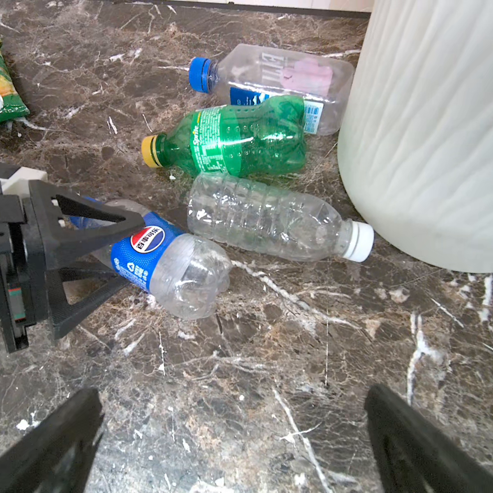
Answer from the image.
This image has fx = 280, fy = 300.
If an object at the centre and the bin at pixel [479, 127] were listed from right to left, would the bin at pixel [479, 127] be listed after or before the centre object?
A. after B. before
B. before

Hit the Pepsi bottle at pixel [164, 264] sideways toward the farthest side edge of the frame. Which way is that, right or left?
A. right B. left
A. right

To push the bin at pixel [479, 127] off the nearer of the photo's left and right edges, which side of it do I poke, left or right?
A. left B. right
A. left

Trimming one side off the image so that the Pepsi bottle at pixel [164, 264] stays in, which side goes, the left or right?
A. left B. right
B. right

